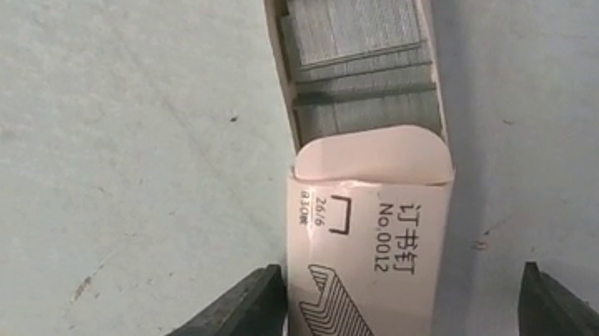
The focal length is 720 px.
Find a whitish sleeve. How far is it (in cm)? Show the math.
Location: (360, 316)
Opposite edges: (289, 282), (437, 284)
Span in pixels = sqrt((437 - 289)^2 + (284 - 282)^2) = 148 px
Actual span: about 2.7 cm
Distance from the camera = focal length * actual span / span in pixels = 720 * 2.7 / 148 = 13.1 cm
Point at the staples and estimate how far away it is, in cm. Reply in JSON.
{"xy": [351, 17], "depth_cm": 12.6}
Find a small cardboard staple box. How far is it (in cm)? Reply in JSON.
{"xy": [360, 217], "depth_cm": 12.6}
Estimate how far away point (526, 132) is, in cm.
14.3
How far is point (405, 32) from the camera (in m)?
0.13
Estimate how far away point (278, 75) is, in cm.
12.7
